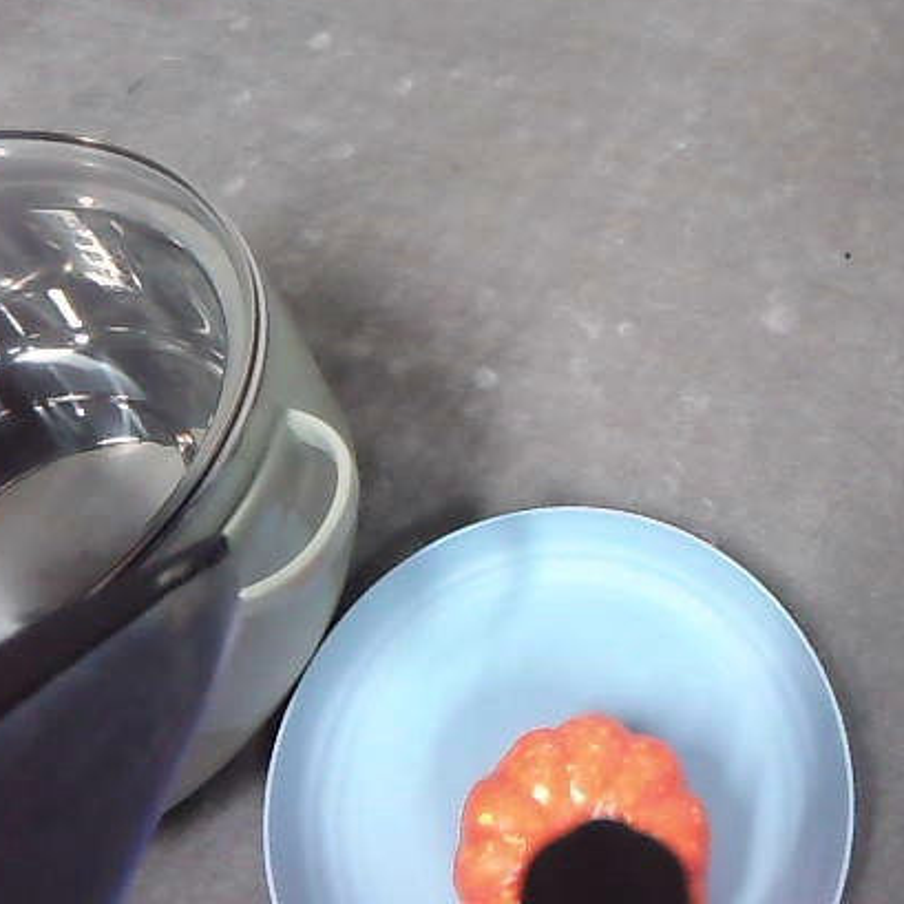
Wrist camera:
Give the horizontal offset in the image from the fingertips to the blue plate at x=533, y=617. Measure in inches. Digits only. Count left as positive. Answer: 0.8
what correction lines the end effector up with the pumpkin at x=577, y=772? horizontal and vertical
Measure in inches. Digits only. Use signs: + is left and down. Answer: (0.1, 6.1)
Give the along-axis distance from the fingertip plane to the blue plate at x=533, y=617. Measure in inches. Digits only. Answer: 8.6
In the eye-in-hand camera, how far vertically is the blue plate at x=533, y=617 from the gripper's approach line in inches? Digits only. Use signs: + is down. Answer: 6.4
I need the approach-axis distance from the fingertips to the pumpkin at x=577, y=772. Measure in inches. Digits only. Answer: 5.0
